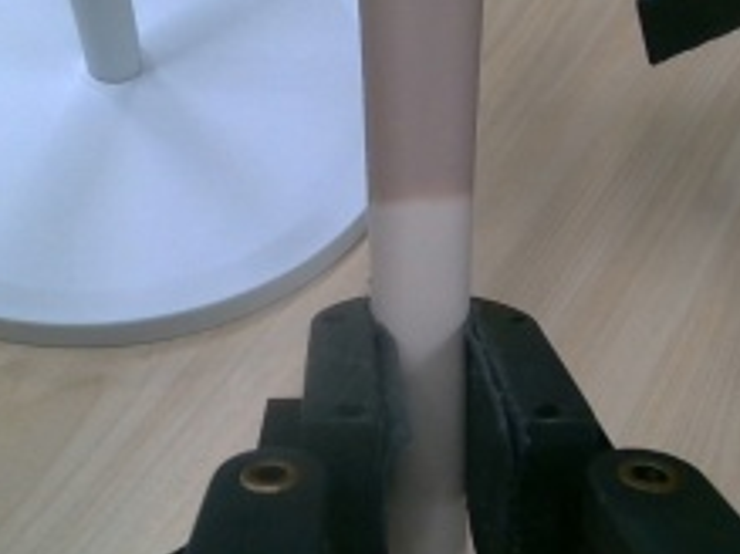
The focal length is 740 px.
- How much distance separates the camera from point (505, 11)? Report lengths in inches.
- About 12.6 inches.
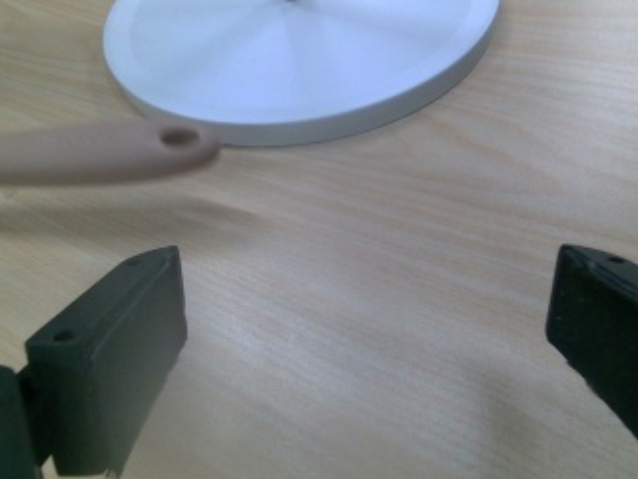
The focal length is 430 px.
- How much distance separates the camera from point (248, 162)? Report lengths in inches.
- About 7.1 inches.
